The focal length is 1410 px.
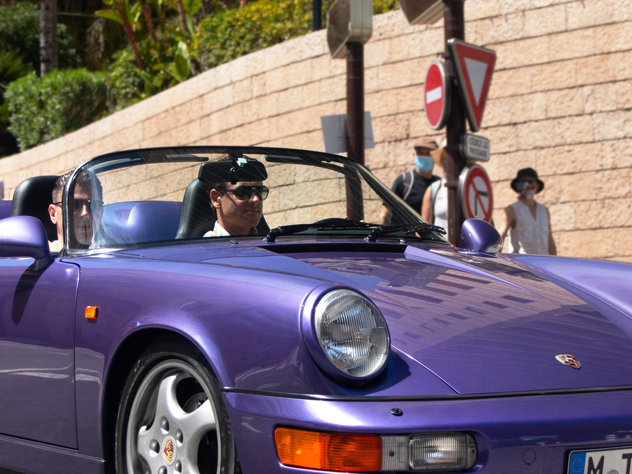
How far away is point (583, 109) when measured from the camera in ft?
49.7

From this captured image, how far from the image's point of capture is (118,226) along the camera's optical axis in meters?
4.74

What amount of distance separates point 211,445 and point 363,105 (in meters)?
9.08

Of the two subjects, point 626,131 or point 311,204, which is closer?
point 311,204

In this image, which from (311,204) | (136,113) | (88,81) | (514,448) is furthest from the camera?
(88,81)

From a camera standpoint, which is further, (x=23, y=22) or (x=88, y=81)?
(x=23, y=22)

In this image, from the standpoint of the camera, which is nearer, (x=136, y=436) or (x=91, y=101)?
(x=136, y=436)

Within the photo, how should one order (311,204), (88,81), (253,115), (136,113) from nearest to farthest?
1. (311,204)
2. (253,115)
3. (136,113)
4. (88,81)

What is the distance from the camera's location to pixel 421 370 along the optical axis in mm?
3682

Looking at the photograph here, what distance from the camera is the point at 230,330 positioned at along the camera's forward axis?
12.5 ft

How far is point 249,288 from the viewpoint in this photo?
12.8 feet

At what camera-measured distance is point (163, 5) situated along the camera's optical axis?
31.6 meters

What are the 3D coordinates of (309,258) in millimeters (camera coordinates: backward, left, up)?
(-4304, 20, -66)

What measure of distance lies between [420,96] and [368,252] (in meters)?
12.4

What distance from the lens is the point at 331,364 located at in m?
3.61

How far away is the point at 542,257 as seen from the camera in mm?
4789

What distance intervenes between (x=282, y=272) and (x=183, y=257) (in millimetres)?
508

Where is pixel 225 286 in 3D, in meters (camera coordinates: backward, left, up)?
(-3.95, 0.25, -0.14)

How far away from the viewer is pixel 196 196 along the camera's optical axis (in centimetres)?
486

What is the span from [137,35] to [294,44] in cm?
1732

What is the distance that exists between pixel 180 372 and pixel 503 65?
12.3m

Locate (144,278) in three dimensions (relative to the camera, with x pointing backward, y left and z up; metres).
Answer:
(-4.22, 0.51, -0.12)

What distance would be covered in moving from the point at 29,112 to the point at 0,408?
29385 mm
